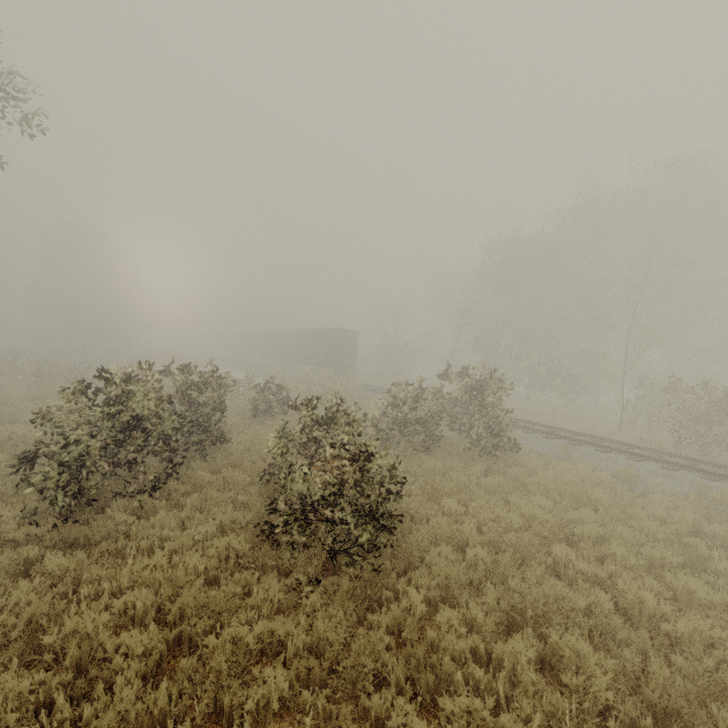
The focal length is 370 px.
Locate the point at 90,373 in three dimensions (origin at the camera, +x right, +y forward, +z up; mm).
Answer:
(-17027, 23002, -621)

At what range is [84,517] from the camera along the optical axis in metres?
7.20

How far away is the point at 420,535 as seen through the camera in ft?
22.2

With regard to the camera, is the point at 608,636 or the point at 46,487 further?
the point at 46,487

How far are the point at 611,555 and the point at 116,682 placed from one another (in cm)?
816

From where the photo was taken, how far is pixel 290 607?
5491mm

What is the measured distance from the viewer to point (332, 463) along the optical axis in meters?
5.75

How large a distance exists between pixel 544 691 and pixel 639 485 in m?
9.65

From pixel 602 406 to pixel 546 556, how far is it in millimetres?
28747

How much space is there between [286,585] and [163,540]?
250 centimetres

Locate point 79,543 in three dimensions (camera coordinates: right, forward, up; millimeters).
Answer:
(-4689, 6094, -2962)

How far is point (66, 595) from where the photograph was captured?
17.5 feet

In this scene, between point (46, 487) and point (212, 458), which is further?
point (212, 458)

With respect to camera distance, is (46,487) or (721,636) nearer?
(721,636)

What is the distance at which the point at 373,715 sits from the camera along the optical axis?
3822 mm

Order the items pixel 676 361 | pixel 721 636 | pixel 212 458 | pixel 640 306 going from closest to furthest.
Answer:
1. pixel 721 636
2. pixel 212 458
3. pixel 676 361
4. pixel 640 306

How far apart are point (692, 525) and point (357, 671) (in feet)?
29.8

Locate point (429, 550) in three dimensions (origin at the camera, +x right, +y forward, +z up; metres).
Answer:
(1.25, 7.11, -3.58)

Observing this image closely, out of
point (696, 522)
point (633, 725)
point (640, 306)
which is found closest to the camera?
point (633, 725)

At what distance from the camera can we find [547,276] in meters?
26.2

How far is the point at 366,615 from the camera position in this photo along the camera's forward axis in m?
5.44
